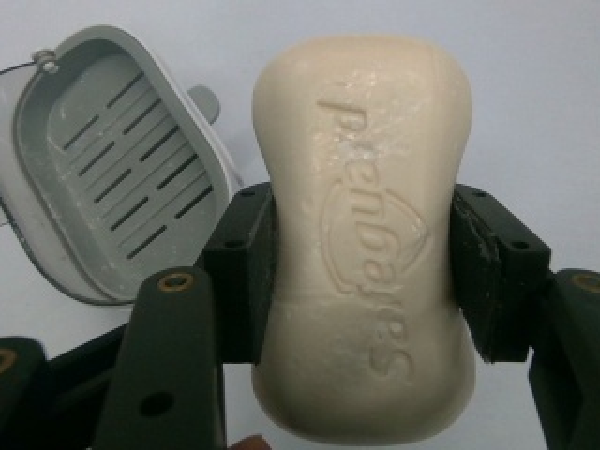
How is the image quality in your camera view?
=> The picture is a little soft and grainy, but the main objects are clear enough to make out.
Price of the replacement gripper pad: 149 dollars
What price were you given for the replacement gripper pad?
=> 149 dollars
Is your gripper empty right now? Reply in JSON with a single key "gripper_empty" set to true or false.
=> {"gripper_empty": false}
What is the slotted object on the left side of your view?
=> A grey soap dish
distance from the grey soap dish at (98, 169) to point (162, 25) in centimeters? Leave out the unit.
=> 10.0
